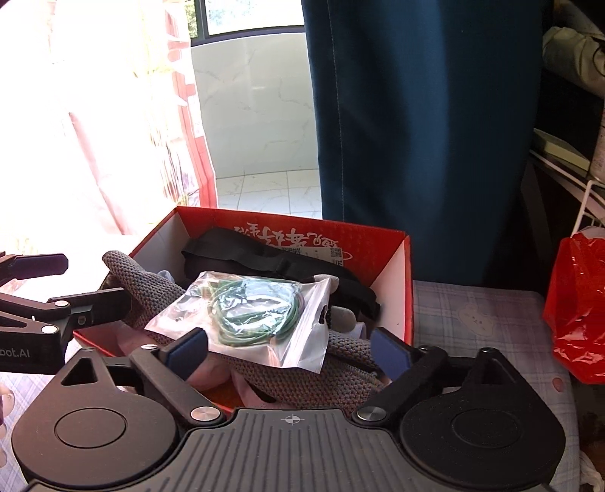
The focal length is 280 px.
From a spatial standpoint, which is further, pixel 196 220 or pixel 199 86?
pixel 199 86

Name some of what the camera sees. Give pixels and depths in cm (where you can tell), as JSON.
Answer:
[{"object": "red plastic bag", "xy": [579, 303]}, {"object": "checked cloth", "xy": [473, 314], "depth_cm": 35.2}]

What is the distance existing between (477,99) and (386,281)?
0.751 feet

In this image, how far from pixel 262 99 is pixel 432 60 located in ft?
5.603

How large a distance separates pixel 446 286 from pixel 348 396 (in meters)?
0.319

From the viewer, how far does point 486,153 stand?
0.245m

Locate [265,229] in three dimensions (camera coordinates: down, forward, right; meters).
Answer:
(-0.043, 0.345, -0.030)

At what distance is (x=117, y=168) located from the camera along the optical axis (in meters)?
0.587

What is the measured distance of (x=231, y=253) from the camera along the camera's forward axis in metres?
0.321

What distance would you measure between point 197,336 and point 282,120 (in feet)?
6.256

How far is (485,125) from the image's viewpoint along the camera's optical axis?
0.224 meters

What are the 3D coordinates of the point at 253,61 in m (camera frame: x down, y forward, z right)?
(-1.298, 1.462, -0.232)

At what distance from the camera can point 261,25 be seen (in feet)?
4.434

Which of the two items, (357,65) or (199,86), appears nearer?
(357,65)

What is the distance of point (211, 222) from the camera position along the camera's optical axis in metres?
0.365

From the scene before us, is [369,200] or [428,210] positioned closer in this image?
[428,210]

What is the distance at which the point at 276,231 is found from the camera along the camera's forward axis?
0.342m

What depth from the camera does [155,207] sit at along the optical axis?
2.502ft
